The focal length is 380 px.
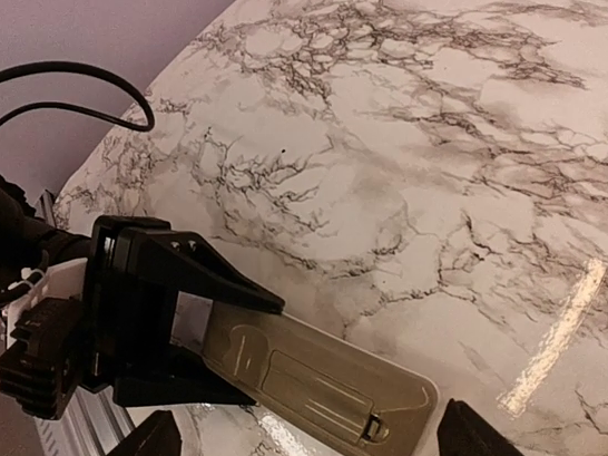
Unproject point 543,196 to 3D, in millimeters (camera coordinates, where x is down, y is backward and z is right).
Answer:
(-18, -187, 135)

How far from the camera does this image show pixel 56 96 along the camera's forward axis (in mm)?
504

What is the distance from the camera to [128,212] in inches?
14.82

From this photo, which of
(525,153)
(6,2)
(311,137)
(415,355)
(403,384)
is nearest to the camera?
(403,384)

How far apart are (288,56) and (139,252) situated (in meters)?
0.289

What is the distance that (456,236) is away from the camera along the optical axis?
8.00 inches

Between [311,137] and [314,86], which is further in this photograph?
[314,86]

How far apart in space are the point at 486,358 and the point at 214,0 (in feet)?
2.222

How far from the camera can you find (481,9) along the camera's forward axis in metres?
0.285

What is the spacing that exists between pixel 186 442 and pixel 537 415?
206mm

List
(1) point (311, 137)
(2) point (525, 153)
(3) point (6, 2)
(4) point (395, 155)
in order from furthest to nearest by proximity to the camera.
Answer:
(3) point (6, 2) > (1) point (311, 137) > (4) point (395, 155) > (2) point (525, 153)

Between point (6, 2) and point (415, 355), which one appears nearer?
point (415, 355)

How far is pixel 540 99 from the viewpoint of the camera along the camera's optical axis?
21.6 cm

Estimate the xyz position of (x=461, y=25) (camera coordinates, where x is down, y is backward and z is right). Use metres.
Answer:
(-0.178, -0.285, 0.138)

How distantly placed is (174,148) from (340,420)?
0.334 m

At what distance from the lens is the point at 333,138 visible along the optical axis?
0.936ft

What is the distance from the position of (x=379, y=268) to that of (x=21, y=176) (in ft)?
2.020

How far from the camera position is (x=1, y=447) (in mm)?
308

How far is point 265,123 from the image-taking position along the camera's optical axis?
334mm

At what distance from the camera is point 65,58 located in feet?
1.592

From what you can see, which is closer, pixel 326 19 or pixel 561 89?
pixel 561 89

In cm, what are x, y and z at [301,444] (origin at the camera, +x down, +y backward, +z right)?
(11.6, -18.5, -0.1)

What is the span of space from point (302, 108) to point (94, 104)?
1.400 ft
